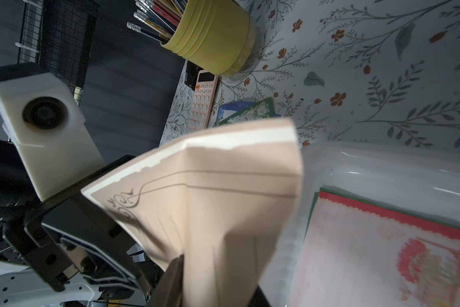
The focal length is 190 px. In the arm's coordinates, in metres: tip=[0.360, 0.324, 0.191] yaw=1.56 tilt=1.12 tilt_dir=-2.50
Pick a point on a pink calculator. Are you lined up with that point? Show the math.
Pink calculator: at (207, 79)
Spot straight below the gripper: (337, 250)
Offset right in the picture ≈ -0.203 m
Offset up in the picture ≈ 0.336 m
Picture right, in the arm's axes = (cos(yaw), sin(yaw)) = (cos(1.56), sin(1.56)) = (0.011, 1.000)
Picture up, in the arm's axes = (-sin(yaw), cos(yaw)) = (-1.000, 0.011)
Move = offset right * picture right + offset up * picture up = -0.203 * (0.011, 1.000) + 0.336 * (-1.000, 0.011) = (-0.338, -0.199) m
Goal = tip + move = (0.360, 0.324) + (-0.338, -0.199) = (0.022, 0.125) m
Length of the move = sqrt((-0.338)^2 + (-0.199)^2) = 0.392 m
Lined up (within 0.02 m)? 0.392 >= 0.02, so no
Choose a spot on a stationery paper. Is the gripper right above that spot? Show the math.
Stationery paper: at (389, 272)
Spot straight below the gripper: (337, 250)
Offset right in the picture ≈ 0.038 m
Offset up in the picture ≈ -0.014 m
Picture right, in the arm's axes = (cos(yaw), sin(yaw)) = (cos(1.56), sin(1.56)) = (0.011, 1.000)
Picture up, in the arm's axes = (-sin(yaw), cos(yaw)) = (-1.000, 0.011)
Move = offset right * picture right + offset up * picture up = 0.038 * (0.011, 1.000) + (-0.014) * (-1.000, 0.011) = (0.014, 0.038) m
Goal = tip + move = (0.360, 0.324) + (0.014, 0.038) = (0.374, 0.362) m
Length of the move = sqrt(0.014^2 + 0.038^2) = 0.040 m
Lined up (within 0.02 m)? 0.040 >= 0.02, so no
